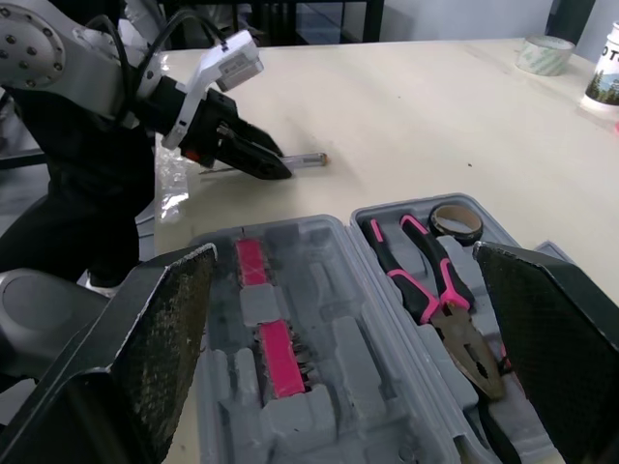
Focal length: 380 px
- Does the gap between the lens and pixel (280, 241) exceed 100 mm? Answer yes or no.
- Yes
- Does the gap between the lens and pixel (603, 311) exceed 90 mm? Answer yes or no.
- No
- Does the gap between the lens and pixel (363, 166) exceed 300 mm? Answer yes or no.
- Yes
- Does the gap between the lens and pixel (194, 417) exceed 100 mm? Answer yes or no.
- Yes
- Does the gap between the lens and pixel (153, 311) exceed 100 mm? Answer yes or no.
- No
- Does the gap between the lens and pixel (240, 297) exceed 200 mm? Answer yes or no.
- Yes
